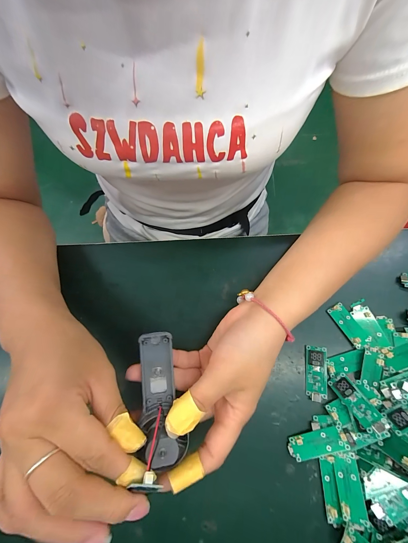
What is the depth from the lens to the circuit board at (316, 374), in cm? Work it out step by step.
Edge pixels: (316, 346), (316, 402)
Actual size across the line of sight ≈ 5.6 cm
Size in pixels = 402 − 346 = 56 px
Focal length ≈ 230 px
Depth = focal length × actual size ÷ size in pixels = 230 × 5.6 ÷ 56 = 23.0 cm
